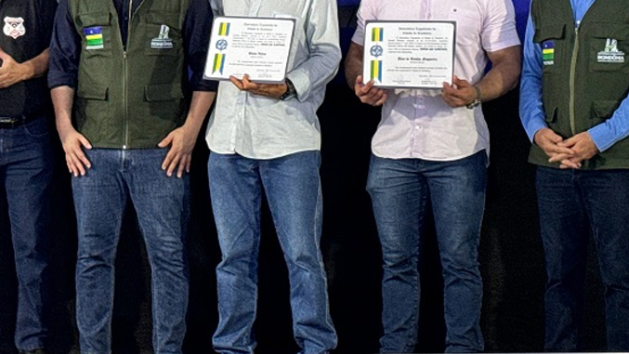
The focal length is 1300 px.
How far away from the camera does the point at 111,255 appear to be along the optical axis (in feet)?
14.2

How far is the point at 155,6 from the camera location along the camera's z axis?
4.26 meters

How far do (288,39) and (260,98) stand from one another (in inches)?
10.2

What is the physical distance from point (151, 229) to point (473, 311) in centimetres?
108

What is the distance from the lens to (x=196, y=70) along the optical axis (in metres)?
4.27

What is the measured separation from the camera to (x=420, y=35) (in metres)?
4.03

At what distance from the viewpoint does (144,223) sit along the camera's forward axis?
432 cm

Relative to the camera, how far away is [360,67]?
434 cm

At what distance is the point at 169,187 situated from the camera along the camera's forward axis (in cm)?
429

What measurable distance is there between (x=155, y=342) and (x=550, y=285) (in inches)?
51.7

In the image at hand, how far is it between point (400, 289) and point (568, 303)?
527 millimetres

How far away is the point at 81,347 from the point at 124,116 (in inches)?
31.6

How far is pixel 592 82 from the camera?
409 cm

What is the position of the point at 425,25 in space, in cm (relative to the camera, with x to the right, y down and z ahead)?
(34, -47, 403)

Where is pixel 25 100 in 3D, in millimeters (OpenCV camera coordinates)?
(-984, -259, 4373)

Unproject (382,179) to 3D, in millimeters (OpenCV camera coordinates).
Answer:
(219, 9, 4232)

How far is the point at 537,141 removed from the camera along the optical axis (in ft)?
13.5

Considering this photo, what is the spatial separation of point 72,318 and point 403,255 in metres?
1.28
